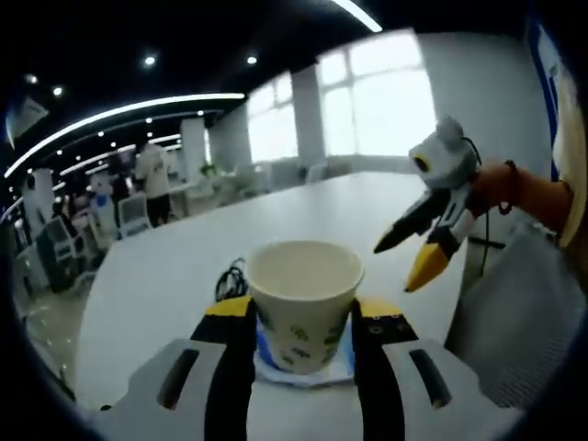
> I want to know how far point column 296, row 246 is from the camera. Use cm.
Looks like 13.5 cm.
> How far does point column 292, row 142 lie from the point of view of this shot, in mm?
Maybe 3434 mm.
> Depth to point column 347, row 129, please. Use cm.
253.2 cm.
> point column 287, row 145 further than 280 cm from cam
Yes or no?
yes
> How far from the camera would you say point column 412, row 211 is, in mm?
Maybe 242 mm.
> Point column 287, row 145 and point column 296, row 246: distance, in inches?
About 145.7 in.
